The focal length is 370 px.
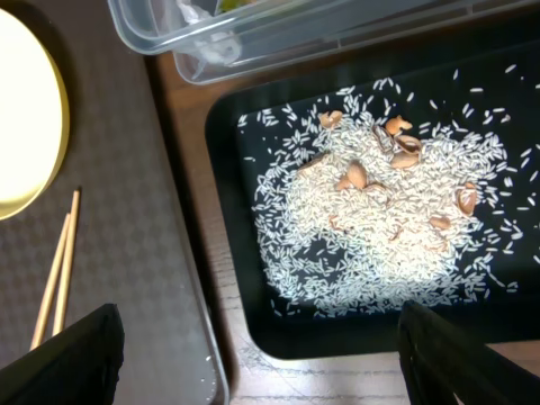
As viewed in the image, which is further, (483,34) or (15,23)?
(15,23)

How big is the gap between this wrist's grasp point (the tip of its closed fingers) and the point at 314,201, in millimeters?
186

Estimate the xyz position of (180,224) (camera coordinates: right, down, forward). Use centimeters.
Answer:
(-7.3, 1.8, 29.6)

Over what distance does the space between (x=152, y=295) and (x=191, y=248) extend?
59 millimetres

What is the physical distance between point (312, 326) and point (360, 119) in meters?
0.16

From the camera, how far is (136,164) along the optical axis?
299mm

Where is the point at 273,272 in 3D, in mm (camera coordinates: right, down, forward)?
(3, 55, 288)

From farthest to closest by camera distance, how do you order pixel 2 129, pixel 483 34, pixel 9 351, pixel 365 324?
pixel 9 351
pixel 2 129
pixel 365 324
pixel 483 34

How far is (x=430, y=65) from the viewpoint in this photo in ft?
0.81

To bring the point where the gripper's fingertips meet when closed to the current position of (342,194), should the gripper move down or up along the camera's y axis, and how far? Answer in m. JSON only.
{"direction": "up", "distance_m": 0.041}

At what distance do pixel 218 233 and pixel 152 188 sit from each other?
0.07 m

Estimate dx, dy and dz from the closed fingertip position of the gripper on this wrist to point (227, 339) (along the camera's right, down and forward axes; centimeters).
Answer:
(-3.1, 8.0, 21.0)

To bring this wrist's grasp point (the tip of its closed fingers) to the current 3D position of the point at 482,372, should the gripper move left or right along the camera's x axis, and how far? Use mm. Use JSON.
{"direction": "right", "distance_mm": 40}

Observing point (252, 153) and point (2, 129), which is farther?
point (2, 129)

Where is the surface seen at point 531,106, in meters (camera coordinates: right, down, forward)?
(0.168, -0.062, 0.240)

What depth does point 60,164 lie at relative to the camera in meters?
0.31

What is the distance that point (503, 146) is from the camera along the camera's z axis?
9.69 inches

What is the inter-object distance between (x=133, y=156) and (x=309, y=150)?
14.5 cm

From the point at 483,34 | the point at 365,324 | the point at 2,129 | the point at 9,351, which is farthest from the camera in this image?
the point at 9,351

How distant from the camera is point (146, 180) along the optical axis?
0.30 meters

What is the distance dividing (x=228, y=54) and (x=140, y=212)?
146 mm

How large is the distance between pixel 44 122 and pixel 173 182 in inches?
5.20

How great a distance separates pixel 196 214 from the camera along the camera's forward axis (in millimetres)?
297

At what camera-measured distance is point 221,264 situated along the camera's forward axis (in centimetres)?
29.8

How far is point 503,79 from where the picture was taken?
241 millimetres

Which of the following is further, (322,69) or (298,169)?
(298,169)

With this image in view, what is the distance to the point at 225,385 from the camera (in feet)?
1.00
